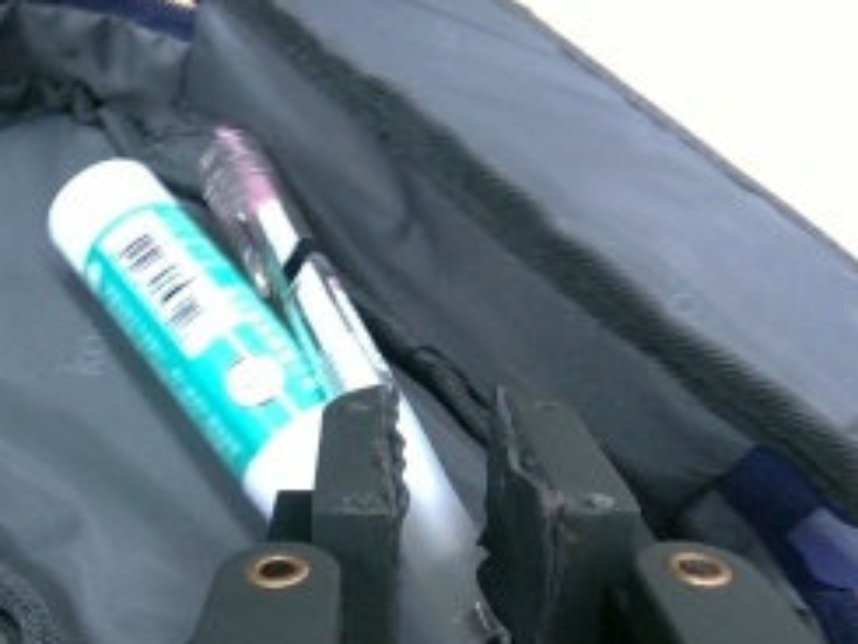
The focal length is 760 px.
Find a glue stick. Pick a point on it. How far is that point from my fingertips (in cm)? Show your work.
Where the fingertips would meet: at (440, 449), depth ≈ 11.2 cm
Glue stick: at (218, 348), depth ≈ 13.6 cm
Ahead = object depth − fingertip depth = 13.6 − 11.2 = 2.4 cm
Right of the fingertips ≈ -3.8 cm
Down from the fingertips ≈ -1.7 cm
Total distance = √(ahead² + right² + down²) = √(2.4² + (-3.8)² + (-1.7)²) = 4.8 cm
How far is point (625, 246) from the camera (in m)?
0.13
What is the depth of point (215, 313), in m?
0.14
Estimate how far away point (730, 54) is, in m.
0.24
